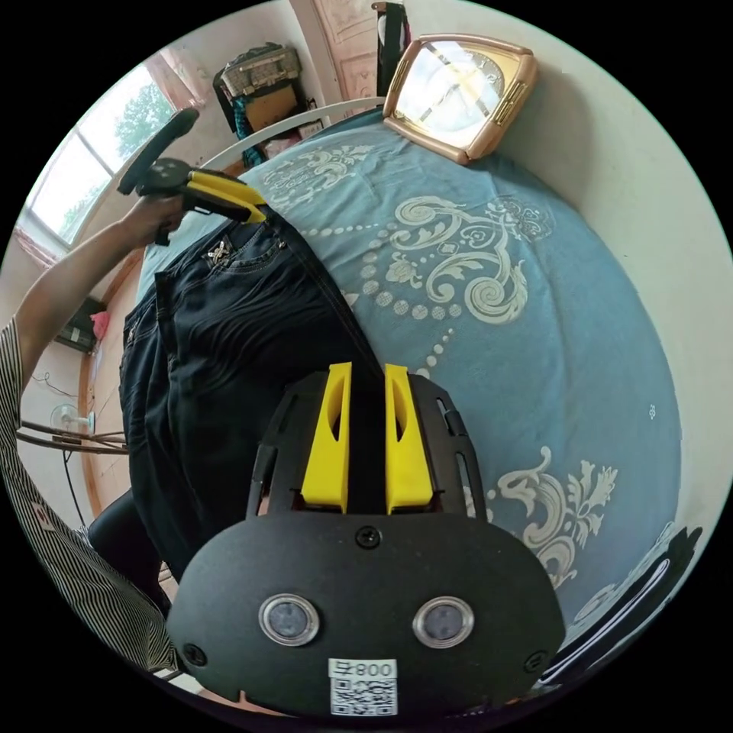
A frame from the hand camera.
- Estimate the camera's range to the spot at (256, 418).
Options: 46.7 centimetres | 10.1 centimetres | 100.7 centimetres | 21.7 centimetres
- 21.7 centimetres
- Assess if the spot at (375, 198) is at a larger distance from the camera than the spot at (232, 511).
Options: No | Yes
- Yes
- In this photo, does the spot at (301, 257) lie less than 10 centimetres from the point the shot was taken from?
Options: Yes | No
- No
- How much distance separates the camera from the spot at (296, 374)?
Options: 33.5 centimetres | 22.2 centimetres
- 22.2 centimetres
